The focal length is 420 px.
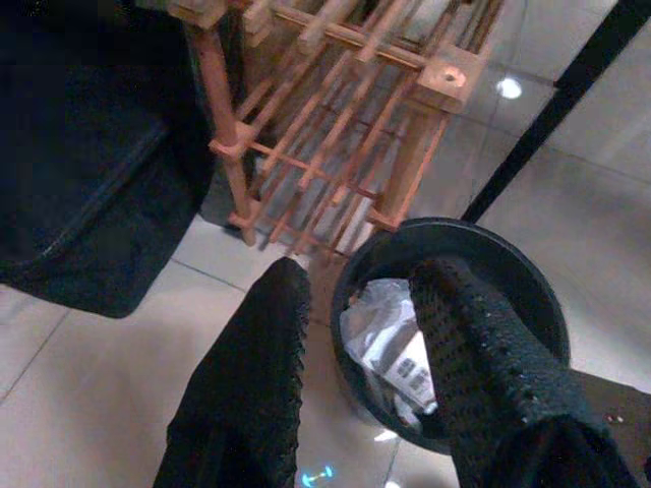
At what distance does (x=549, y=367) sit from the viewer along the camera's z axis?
2.43 inches

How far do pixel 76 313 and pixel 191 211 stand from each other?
0.790 ft

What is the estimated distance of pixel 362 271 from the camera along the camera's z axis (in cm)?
52.0

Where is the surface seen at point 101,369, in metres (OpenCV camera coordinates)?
(-0.346, 0.191, 0.620)

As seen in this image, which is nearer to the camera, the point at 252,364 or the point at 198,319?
the point at 252,364

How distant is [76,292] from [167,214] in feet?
0.546

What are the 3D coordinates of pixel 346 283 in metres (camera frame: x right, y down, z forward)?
(0.018, 0.044, 0.460)

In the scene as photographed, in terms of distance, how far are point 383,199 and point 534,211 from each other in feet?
1.615

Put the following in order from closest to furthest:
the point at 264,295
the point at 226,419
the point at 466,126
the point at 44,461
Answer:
1. the point at 226,419
2. the point at 264,295
3. the point at 44,461
4. the point at 466,126

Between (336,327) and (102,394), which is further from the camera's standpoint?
(102,394)

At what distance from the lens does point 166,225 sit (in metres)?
0.646

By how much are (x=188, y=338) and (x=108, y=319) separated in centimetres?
13.2

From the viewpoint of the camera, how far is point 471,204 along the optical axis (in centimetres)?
56.1

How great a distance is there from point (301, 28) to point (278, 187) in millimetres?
457

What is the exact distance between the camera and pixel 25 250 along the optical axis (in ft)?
1.488

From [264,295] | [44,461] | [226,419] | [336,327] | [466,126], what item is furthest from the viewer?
[466,126]

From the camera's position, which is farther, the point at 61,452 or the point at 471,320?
the point at 61,452

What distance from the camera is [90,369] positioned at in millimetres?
619

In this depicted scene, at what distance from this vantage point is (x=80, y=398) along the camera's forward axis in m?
0.601

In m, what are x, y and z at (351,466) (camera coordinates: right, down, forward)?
(0.031, 0.324, 0.598)

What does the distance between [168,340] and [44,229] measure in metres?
0.258

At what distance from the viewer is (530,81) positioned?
92.1 cm

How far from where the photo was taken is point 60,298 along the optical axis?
565mm
